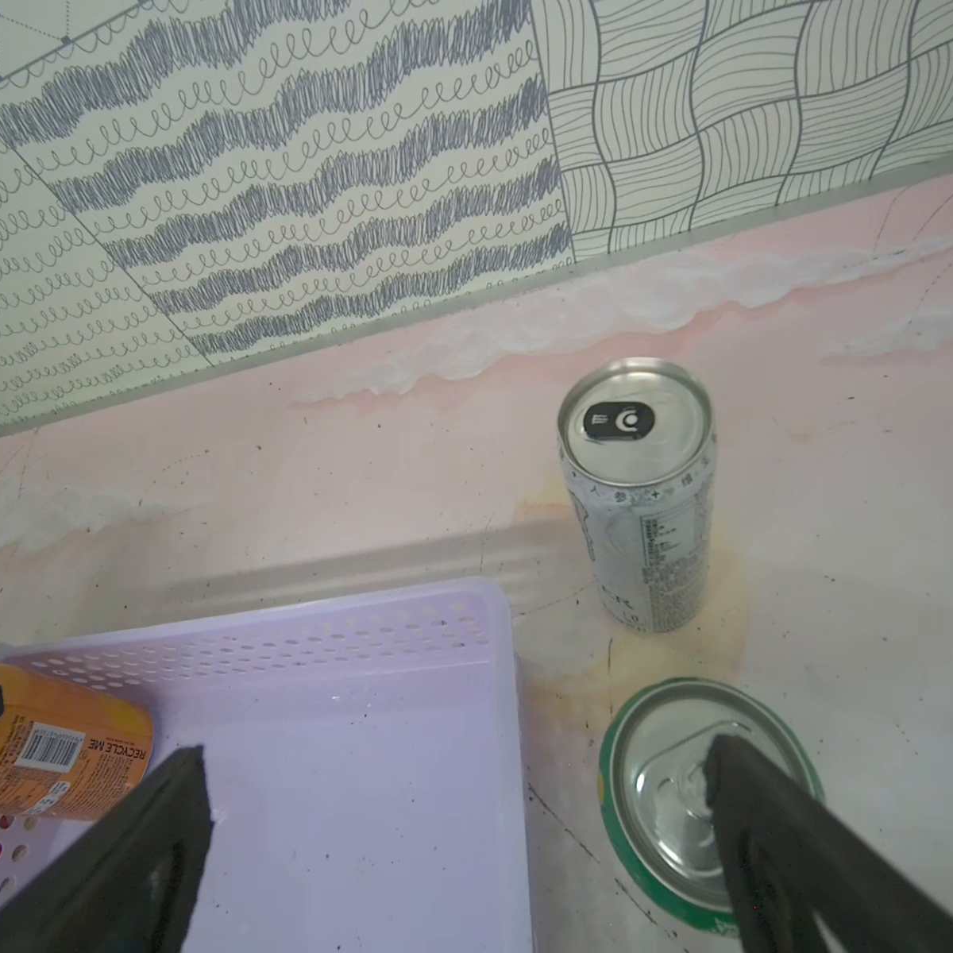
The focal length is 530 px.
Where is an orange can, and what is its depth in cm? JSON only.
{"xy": [60, 759], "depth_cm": 29.3}
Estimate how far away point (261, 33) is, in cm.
36.7
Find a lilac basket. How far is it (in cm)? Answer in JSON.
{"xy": [346, 706], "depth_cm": 32.6}
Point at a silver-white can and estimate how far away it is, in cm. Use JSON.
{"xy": [638, 418], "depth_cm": 19.4}
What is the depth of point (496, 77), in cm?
38.3
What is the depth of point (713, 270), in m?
0.416
